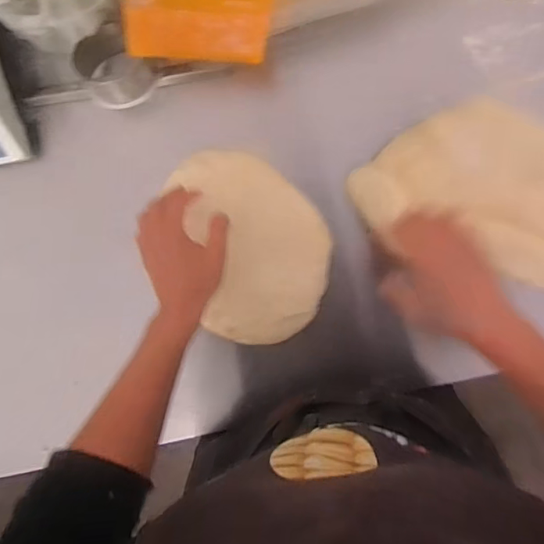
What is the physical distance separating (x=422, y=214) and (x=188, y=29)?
365 mm

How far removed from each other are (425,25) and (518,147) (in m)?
0.229

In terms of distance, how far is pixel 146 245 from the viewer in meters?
0.600

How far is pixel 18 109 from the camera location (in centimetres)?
71.1

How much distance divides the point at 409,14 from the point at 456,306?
427 mm

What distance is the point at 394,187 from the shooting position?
24.88 inches

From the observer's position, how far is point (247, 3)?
21.20 inches

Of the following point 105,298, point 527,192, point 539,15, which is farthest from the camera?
point 105,298

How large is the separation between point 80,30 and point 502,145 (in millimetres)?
560

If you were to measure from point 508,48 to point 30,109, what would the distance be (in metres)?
0.718

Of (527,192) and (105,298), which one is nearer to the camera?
(527,192)

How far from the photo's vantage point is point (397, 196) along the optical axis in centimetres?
62.6

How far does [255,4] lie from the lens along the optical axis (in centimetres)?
54.0

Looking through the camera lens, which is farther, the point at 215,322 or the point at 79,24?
the point at 215,322

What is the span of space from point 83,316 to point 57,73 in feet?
3.300

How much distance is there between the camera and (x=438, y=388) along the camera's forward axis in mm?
756

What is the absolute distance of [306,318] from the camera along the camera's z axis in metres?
0.709

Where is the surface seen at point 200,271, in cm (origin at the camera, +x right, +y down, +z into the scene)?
(-8.0, -0.4, 56.5)

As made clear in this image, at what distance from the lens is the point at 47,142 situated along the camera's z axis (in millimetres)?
776

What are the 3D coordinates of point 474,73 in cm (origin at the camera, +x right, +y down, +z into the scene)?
(30.2, -29.4, 67.3)

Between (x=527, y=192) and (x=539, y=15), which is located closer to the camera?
(x=527, y=192)

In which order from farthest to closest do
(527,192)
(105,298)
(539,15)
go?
(105,298) → (539,15) → (527,192)

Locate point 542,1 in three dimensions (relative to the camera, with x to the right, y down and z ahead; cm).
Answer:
(39.7, -39.5, 64.0)
